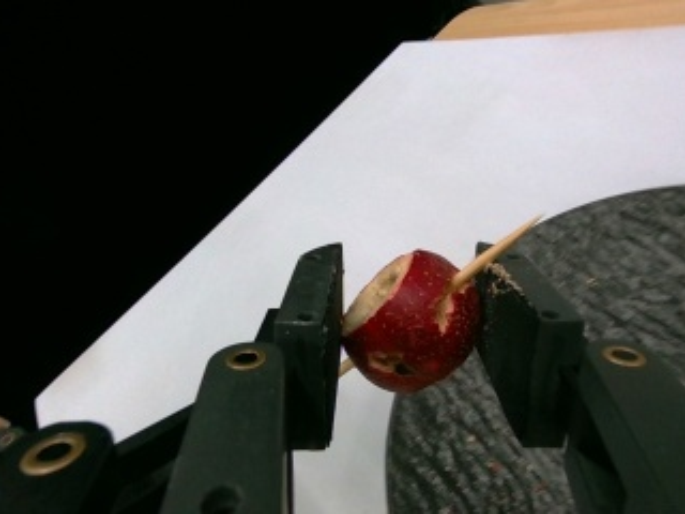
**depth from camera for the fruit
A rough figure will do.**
Around 9 cm.

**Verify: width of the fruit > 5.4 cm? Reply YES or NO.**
NO.

